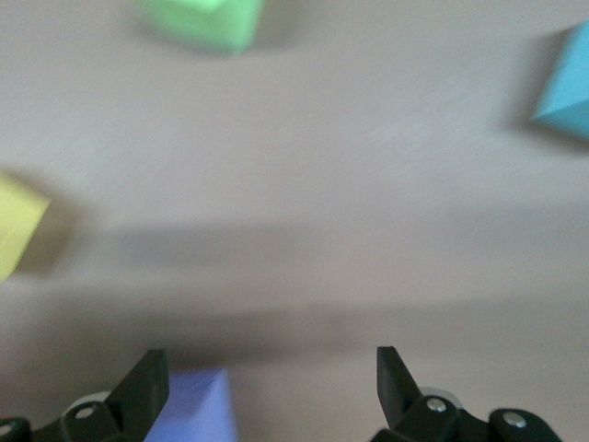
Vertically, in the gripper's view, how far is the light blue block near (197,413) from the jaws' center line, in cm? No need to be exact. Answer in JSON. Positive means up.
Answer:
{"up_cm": -6}
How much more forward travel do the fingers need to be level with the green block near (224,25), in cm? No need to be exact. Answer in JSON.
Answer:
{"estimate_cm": 7}
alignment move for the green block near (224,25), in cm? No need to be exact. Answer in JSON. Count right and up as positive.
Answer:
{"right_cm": -3, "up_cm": 17}
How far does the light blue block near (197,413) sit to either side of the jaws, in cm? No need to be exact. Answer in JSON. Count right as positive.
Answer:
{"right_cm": -5}
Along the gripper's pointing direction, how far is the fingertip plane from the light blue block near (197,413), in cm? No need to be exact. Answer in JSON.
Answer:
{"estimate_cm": 4}
